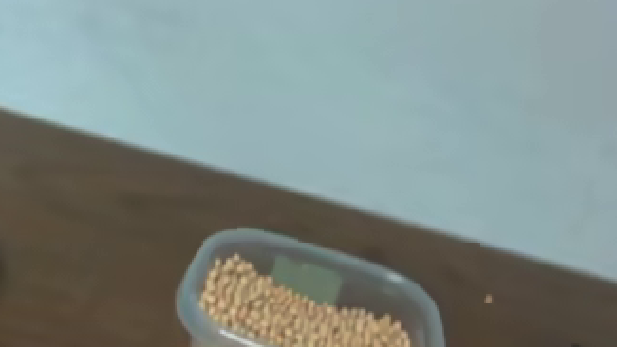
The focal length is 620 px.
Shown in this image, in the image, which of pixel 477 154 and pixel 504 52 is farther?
pixel 477 154

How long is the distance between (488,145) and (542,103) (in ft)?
0.192

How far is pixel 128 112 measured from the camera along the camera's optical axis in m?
0.622

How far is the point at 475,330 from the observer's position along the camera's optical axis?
52.5 cm

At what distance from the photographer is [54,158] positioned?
1.860ft

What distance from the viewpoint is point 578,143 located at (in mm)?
613

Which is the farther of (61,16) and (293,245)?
(61,16)

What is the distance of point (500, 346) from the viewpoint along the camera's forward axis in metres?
0.516

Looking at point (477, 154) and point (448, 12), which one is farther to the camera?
point (477, 154)

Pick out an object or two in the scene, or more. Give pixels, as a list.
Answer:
- clear tub (310, 340)

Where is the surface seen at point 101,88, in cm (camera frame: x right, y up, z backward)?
(-21.1, 8.7, -61.2)

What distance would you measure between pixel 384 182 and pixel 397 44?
13.9 cm

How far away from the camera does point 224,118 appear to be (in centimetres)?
62.0

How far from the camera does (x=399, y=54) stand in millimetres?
586

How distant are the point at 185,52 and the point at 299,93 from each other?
0.117 meters

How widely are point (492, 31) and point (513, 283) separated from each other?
0.236 m

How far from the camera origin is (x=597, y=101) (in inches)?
23.48

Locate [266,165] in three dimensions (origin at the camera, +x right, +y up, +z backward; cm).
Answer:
(-4.5, 0.7, -63.8)
